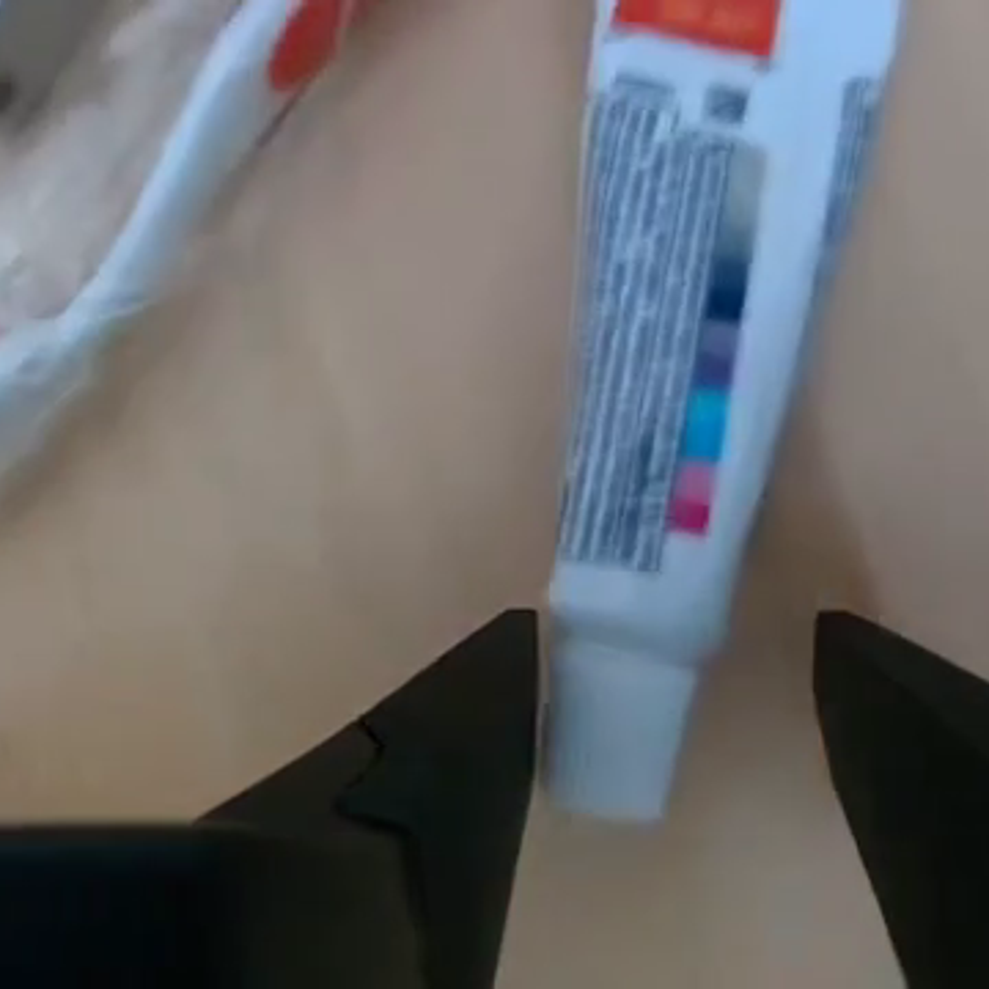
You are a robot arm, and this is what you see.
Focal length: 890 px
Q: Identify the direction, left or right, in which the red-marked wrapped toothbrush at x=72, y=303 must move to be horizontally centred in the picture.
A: right
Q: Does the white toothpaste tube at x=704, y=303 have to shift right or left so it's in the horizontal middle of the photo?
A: left
